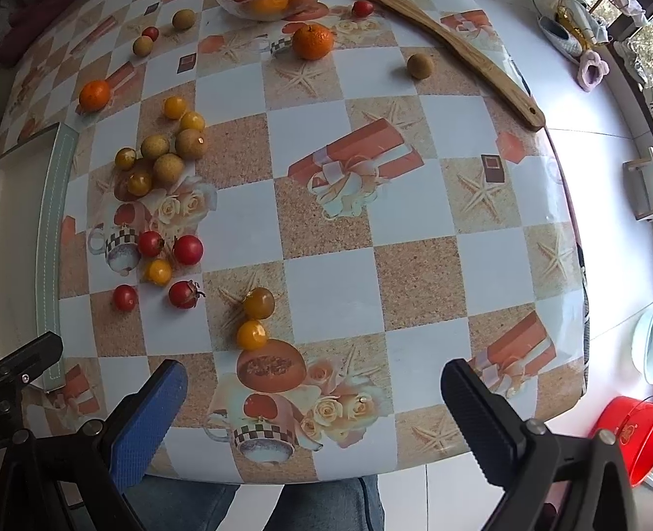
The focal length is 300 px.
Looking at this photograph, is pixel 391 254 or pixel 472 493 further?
pixel 472 493

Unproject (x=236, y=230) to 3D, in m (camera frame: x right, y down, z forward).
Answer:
(-0.069, -0.027, 0.225)

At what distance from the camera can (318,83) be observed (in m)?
0.232

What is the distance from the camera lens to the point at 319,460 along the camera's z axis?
20.4 cm

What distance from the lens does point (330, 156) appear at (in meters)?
0.227

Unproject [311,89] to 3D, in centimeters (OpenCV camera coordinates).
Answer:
(-1.2, -15.3, 23.2)

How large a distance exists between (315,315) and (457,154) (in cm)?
17.5

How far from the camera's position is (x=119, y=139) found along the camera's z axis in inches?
9.28

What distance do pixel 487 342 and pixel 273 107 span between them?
0.853 ft

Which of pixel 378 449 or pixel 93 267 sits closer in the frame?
pixel 378 449

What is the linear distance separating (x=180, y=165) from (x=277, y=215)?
0.304 feet

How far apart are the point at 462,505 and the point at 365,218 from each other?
1.029 m

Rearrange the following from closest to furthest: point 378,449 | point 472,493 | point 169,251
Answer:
point 378,449, point 169,251, point 472,493

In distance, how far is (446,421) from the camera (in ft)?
0.667

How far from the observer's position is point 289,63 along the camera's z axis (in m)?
0.235

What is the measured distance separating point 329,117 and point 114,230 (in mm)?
218

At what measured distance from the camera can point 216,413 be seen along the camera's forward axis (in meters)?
0.211

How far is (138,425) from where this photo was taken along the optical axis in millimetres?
65

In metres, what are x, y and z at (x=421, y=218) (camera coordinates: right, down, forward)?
(0.073, -0.036, 0.221)

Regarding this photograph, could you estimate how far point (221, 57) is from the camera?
0.780 ft

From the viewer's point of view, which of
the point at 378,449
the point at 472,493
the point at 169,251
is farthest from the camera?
the point at 472,493

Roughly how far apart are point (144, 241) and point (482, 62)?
35.0 cm
